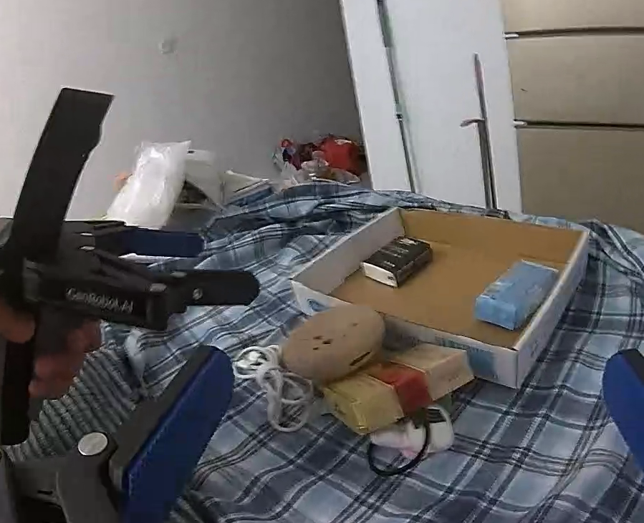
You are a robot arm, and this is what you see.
Estimate the distance from the camera to the blue soft pack at x=517, y=293.
Answer:
I'd estimate 0.349 m.
Of the two, the blue plaid cloth at x=524, y=497 and the beige fridge at x=596, y=32, which is closest to the camera?
Answer:
I'd say the blue plaid cloth.
How far does the round tan disc at x=338, y=340 lie from the point of view of this shot?
Answer:
I'd estimate 0.329 m.
What is the depth value of the shallow cardboard box at x=452, y=270?
Answer:
I'd say 0.456 m.
Guess how far point x=626, y=299 is from the lens.
Answer:
0.336 m, roughly.
Does point x=295, y=78 appear deeper in the image than point x=551, y=363?
Answer:
Yes
How far is the beige fridge at x=596, y=32 from the shallow cardboard box at x=452, y=270?
Answer:
0.852 m
